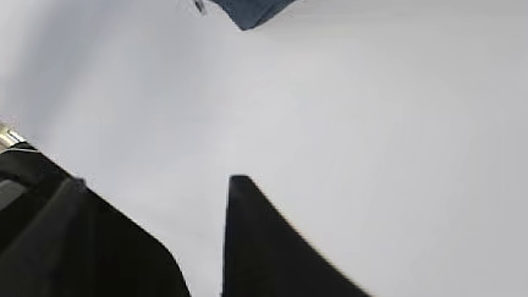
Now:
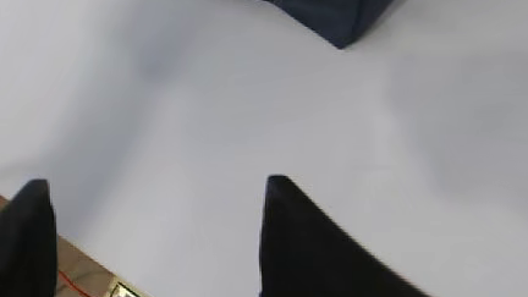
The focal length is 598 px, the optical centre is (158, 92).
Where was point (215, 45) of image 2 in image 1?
[153, 7]
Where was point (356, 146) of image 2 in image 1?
[243, 103]
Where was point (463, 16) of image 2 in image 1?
[328, 20]
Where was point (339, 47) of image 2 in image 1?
[243, 29]
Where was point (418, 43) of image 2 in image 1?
[296, 35]
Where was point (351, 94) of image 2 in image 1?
[246, 65]
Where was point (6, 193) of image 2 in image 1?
out of view
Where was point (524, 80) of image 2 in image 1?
[355, 74]
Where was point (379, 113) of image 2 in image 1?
[262, 82]
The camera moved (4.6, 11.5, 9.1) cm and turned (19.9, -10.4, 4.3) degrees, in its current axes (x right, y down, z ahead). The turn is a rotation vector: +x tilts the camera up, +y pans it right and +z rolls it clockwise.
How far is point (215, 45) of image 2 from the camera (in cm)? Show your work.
Match in image 1: (153, 7)
Lens distortion: small
With the camera's turn undone = (153, 7) rotated by (-19.9, 10.4, -4.3) degrees = (266, 214)
Disparity in y = 214 - 45 = 169 px
Pixels from centre = 214 - 92 = 122 px
Depth = (focal length * move down - pixels from centre * move ahead) / disparity = (598 * 11.5 - 122 * 9.1) / 169 = (6877 - 1110.2) / 169 = 5766.8 / 169 = 34.1 cm
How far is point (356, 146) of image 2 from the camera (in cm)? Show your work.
Match in image 1: (243, 103)
Lens distortion: small
With the camera's turn undone = (243, 103) rotated by (-19.9, 10.4, -4.3) degrees = (378, 315)
Disparity in y = 315 - 146 = 169 px
Pixels from centre = 315 - 92 = 223 px
Depth = (focal length * move down - pixels from centre * move ahead) / disparity = (598 * 11.5 - 223 * 9.1) / 169 = (6877 - 2029.3) / 169 = 4847.7 / 169 = 28.7 cm
